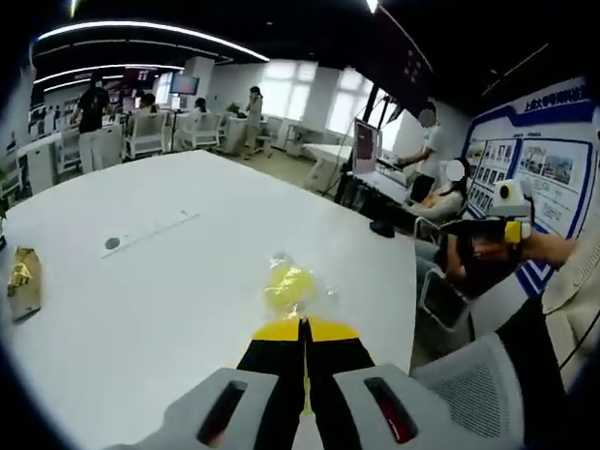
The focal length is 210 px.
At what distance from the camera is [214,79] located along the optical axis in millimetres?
5073

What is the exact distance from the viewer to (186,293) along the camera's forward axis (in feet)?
0.949

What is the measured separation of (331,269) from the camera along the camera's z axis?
448 mm

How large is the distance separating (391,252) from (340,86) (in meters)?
4.892

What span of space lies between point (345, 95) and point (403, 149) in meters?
1.868

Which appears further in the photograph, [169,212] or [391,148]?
[391,148]

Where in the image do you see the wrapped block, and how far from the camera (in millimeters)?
[288, 285], 324 millimeters

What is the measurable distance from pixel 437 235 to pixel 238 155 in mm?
3923

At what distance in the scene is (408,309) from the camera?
15.02 inches

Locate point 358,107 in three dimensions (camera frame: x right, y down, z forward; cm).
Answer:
(135.3, -272.9, 408.5)

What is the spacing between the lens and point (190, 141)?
255.4 centimetres

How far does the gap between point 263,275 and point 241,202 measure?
0.303m

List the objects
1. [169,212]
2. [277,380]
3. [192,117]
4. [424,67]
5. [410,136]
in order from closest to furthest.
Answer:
[277,380]
[169,212]
[424,67]
[192,117]
[410,136]

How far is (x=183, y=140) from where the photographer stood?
265.4cm

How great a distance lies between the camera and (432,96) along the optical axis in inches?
121.47

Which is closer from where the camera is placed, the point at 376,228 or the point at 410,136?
the point at 376,228

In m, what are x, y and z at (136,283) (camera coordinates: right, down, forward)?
(-0.284, 0.102, 0.263)

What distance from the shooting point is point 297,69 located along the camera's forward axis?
4207mm
